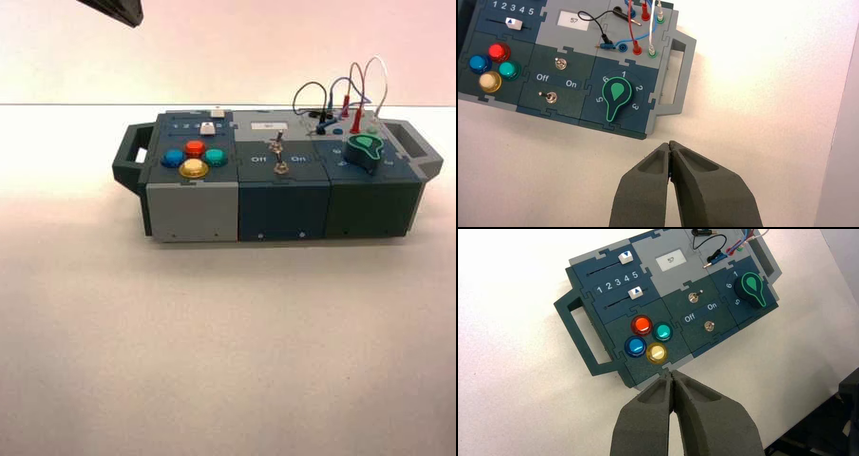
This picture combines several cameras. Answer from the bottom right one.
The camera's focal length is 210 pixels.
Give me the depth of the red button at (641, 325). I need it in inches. I'd say 12.0 in.
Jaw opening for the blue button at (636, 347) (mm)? My estimate is 32 mm.
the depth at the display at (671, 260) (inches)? Estimated at 13.5 in.
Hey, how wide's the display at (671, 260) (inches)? Around 1.0 in across.
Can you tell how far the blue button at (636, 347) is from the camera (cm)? Estimated at 29.8 cm.
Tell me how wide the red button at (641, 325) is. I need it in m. That'd be about 0.033 m.
